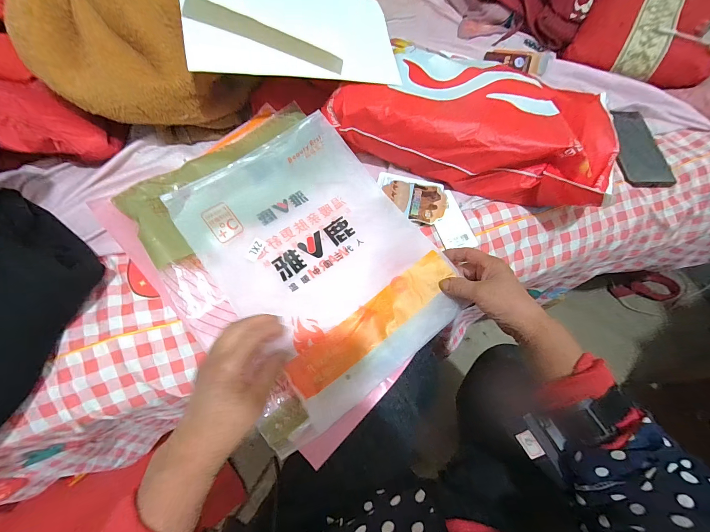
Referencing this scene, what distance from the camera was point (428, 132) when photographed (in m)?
0.407

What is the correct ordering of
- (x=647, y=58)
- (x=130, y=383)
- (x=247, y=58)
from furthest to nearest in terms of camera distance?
(x=647, y=58), (x=247, y=58), (x=130, y=383)

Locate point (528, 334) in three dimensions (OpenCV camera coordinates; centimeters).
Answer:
(17.8, 7.1, 30.9)

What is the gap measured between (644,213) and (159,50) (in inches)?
29.92

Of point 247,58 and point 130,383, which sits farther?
point 247,58

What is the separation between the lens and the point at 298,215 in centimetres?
41.5

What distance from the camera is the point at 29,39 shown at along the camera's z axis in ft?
1.236

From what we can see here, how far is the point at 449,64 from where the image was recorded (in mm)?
491

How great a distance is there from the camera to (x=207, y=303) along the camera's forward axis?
362mm

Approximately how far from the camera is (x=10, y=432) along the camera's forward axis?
326mm

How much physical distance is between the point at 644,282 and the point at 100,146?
4.601ft

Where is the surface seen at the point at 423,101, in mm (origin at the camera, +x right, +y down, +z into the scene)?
(96, -231, 423)

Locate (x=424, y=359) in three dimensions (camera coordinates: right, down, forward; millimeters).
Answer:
(93, 126, 406)

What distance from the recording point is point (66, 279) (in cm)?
34.0

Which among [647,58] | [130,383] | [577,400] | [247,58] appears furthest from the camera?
[647,58]

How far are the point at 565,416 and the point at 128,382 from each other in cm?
46.1

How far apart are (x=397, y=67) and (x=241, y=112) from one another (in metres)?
0.265

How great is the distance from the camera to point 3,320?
29.7 centimetres

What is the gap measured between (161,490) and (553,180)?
0.521 metres

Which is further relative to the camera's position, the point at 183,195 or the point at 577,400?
the point at 183,195

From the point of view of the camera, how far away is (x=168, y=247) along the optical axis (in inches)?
14.41

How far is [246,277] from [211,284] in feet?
0.134
